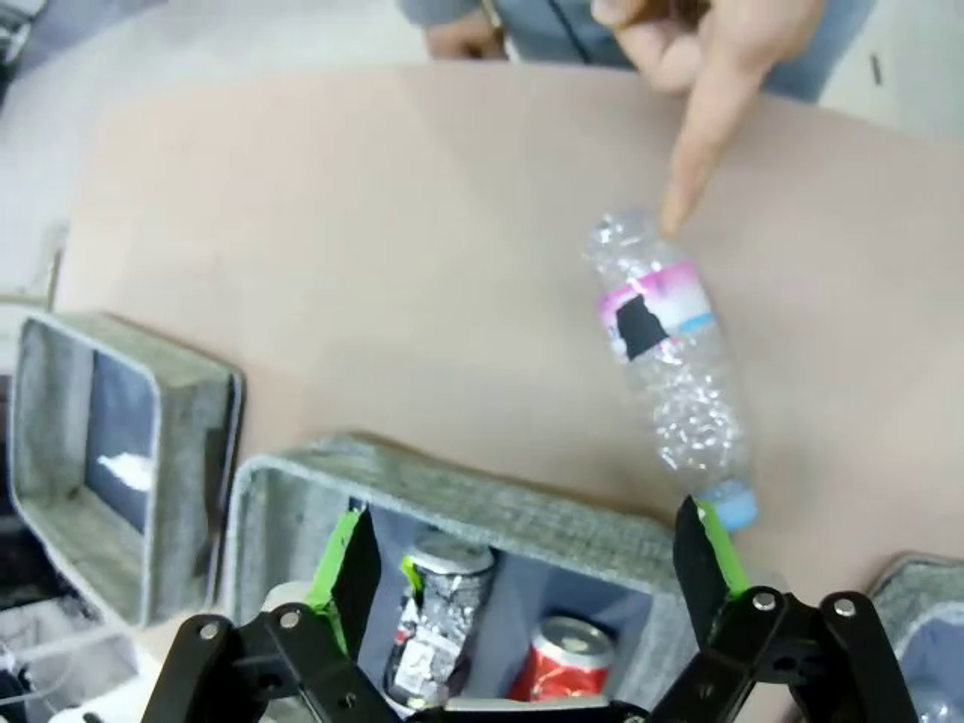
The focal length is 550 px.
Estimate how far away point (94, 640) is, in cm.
175.9
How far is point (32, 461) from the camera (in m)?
0.46
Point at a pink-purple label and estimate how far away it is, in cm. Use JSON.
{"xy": [675, 295], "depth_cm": 24.4}
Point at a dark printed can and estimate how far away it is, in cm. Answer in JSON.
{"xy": [437, 610], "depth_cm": 30.1}
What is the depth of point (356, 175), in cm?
37.2
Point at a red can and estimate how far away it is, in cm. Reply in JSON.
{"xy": [567, 657], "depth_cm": 26.5}
